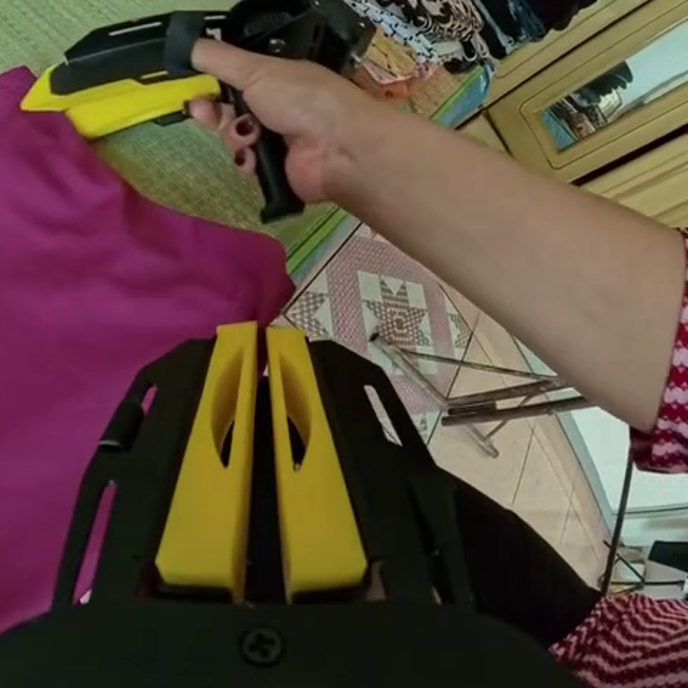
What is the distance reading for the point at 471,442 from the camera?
5.393ft

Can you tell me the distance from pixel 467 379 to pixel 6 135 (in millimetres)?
1650

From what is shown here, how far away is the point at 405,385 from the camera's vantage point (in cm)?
144.5

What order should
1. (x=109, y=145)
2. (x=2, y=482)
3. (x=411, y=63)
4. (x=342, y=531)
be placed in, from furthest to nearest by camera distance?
(x=411, y=63)
(x=109, y=145)
(x=2, y=482)
(x=342, y=531)

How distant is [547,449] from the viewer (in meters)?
2.13

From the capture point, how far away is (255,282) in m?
0.33

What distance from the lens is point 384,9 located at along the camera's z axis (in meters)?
0.46

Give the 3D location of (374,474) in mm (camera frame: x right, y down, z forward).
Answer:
(7, 27, 81)

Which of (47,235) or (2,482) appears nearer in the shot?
(2,482)

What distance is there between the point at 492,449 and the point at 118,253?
5.743 ft

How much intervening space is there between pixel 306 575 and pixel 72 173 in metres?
0.34

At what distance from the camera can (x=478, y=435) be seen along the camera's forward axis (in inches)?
64.89

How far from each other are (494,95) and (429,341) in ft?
3.15

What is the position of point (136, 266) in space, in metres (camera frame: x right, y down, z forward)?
(-0.155, -0.060, 0.272)

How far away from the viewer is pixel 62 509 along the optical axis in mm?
216

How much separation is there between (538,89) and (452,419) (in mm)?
1239

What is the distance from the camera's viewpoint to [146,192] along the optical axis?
32.0 cm

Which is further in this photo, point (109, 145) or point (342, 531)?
point (109, 145)

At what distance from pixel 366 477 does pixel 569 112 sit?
2.03 meters

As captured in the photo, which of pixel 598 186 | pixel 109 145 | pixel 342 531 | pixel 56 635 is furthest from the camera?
pixel 598 186

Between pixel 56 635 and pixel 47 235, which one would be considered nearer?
pixel 56 635

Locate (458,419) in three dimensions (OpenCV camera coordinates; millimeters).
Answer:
(431, 276, 1469)

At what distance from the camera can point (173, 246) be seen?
0.29m
